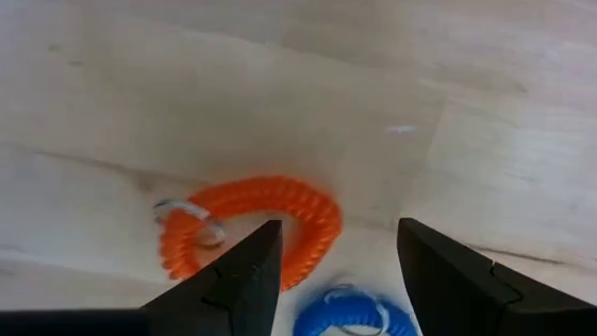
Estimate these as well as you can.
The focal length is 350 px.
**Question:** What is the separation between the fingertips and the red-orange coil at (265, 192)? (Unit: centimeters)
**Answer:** 3.0 cm

